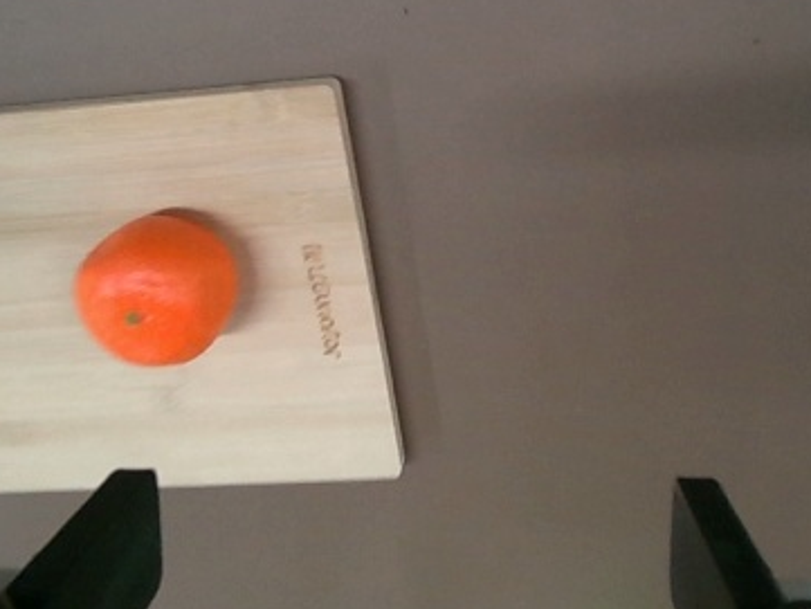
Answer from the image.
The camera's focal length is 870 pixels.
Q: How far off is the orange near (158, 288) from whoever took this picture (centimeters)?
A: roughly 40.7 centimeters
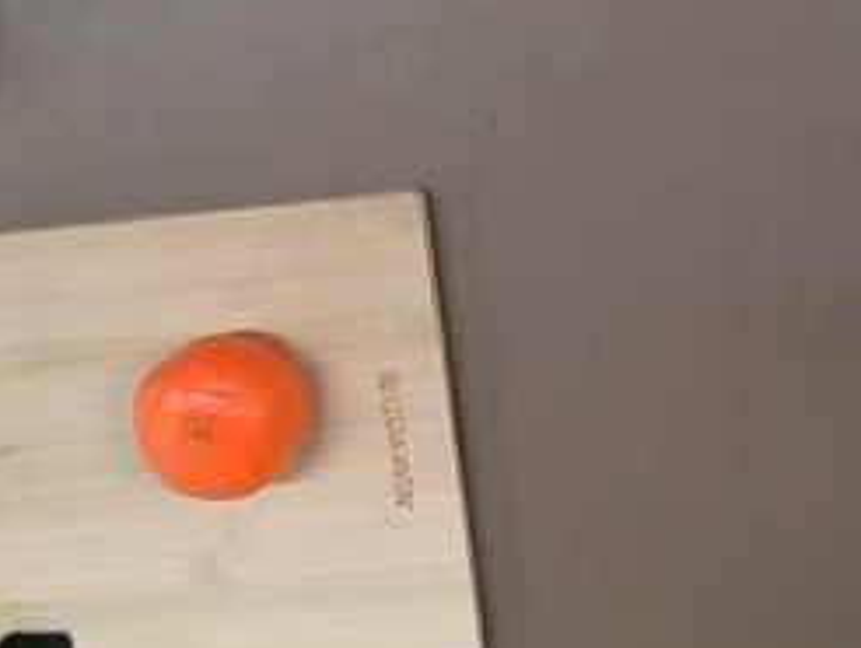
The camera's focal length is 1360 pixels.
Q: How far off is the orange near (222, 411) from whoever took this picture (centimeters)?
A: roughly 59.3 centimeters
